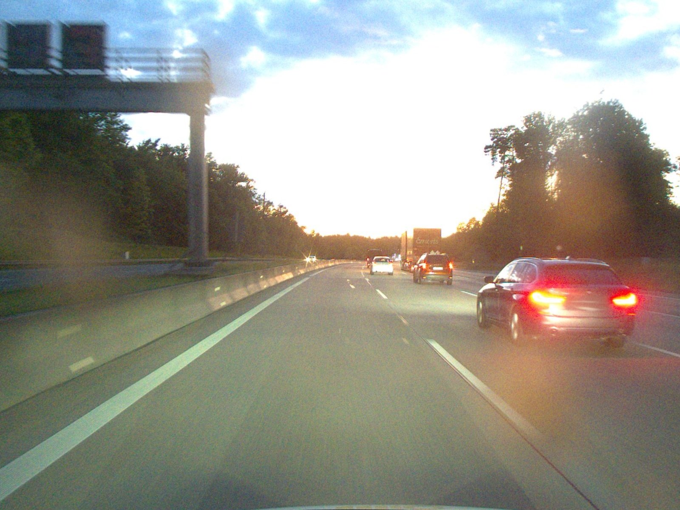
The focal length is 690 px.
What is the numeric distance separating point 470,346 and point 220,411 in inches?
223

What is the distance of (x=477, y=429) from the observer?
5851 millimetres

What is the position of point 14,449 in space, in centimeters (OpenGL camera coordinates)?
(-242, -138, -517)

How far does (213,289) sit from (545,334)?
10.4m

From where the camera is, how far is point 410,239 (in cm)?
6519

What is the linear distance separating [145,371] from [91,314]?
1494 millimetres

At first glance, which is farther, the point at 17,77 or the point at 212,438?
the point at 17,77

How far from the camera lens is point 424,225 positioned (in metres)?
60.5

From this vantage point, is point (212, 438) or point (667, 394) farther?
point (667, 394)

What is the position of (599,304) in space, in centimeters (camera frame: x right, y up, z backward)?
(365, -66, -961)

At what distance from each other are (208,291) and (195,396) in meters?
10.9

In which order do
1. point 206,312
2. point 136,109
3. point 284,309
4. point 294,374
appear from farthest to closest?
point 136,109
point 284,309
point 206,312
point 294,374

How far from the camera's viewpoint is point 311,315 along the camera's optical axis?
16.3 m

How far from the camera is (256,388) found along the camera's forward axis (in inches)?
293

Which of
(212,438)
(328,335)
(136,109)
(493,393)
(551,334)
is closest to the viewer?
(212,438)

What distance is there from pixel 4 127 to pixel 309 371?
5929cm

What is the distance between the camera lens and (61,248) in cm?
7494

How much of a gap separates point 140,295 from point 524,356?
6358mm

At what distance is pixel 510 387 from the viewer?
7.64 metres

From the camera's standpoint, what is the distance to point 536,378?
821 centimetres

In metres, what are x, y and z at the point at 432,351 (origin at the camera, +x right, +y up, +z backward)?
(1.41, -1.40, -10.46)

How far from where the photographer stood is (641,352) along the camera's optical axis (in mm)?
10383

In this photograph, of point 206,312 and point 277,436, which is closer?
point 277,436
